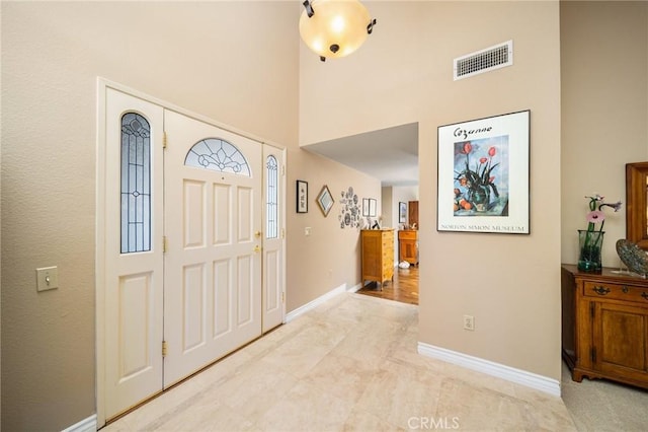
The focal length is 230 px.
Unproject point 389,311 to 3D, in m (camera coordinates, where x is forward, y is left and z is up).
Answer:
(3.13, -0.87, -1.28)

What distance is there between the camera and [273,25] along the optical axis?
8.72ft

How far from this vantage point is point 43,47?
1241 millimetres

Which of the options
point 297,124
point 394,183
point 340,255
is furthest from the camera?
point 394,183

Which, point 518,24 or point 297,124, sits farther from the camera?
point 297,124

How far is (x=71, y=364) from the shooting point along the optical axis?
1330 mm

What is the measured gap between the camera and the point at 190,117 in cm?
189

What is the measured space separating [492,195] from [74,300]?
2899 millimetres

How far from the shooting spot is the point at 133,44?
1584 mm

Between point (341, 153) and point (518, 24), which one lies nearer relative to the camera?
point (518, 24)

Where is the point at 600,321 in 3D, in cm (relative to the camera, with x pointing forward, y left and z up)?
(172, -203, -78)

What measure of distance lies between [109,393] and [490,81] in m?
3.48

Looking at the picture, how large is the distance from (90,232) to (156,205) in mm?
381

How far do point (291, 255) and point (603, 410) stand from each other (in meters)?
2.75

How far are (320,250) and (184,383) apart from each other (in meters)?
2.10

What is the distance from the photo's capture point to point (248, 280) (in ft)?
7.79

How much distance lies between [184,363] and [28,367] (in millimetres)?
852

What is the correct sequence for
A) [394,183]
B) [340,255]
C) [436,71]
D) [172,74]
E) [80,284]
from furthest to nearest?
[394,183], [340,255], [436,71], [172,74], [80,284]

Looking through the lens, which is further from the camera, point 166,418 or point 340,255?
point 340,255

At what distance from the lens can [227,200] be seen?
7.06 feet

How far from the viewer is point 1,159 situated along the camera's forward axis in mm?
1131

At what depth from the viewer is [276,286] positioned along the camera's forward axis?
2.72 metres

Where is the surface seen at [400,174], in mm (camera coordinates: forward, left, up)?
(4867, -1587, 851)
